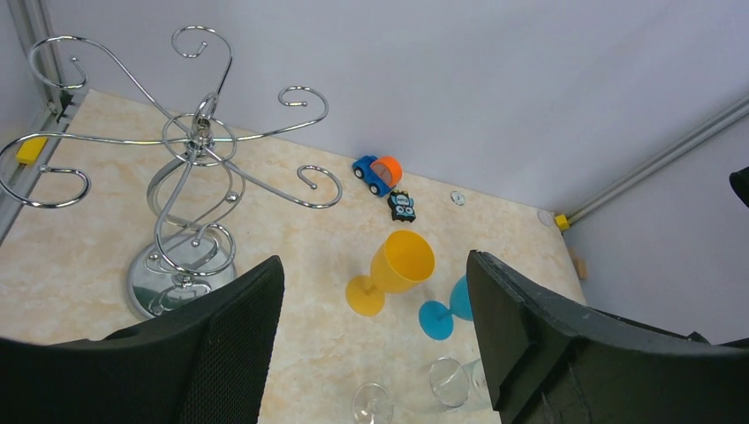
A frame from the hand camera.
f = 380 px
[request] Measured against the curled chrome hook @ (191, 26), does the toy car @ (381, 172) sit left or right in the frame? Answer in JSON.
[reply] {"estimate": "right"}
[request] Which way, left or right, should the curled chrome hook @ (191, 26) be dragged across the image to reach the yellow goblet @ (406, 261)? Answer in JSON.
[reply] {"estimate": "right"}
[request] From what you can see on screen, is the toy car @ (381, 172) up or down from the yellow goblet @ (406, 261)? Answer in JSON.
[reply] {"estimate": "up"}
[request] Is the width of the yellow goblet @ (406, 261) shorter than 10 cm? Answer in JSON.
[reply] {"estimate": true}
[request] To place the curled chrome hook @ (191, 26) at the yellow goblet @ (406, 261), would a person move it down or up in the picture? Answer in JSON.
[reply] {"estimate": "down"}
